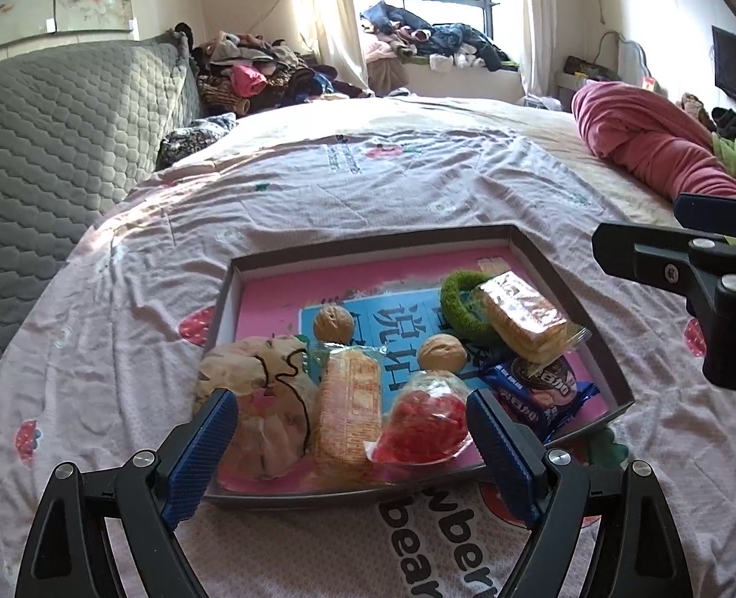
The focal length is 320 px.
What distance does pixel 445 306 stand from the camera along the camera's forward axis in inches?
10.24

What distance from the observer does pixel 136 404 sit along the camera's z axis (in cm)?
21.3

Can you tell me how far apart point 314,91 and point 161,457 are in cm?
184.7

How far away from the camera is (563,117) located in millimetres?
1080

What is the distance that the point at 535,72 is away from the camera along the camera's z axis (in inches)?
75.02

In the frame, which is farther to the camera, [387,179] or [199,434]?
[387,179]

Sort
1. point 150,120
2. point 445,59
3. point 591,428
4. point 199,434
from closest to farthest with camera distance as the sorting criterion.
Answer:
point 199,434, point 591,428, point 150,120, point 445,59

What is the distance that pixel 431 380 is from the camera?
0.588 ft

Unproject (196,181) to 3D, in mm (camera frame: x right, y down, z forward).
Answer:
(-348, -242, 553)

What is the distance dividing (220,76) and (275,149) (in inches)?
44.98

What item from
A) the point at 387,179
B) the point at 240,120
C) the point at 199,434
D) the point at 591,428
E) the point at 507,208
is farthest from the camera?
the point at 240,120

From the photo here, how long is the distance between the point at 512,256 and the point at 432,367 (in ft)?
0.599

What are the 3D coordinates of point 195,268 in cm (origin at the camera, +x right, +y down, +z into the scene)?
(-20.5, -3.8, 34.1)

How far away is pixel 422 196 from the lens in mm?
416

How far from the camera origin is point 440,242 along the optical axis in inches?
12.89

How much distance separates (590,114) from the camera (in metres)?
0.584

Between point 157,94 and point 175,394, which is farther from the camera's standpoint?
point 157,94

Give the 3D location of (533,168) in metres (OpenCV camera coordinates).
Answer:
(0.313, -0.246, 0.507)

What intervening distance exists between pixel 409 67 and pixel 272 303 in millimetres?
2593

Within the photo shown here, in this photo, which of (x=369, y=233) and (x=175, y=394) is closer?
(x=175, y=394)

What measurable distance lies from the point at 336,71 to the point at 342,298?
6.675 ft

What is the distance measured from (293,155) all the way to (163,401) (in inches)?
21.02

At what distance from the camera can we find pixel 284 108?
1.231m
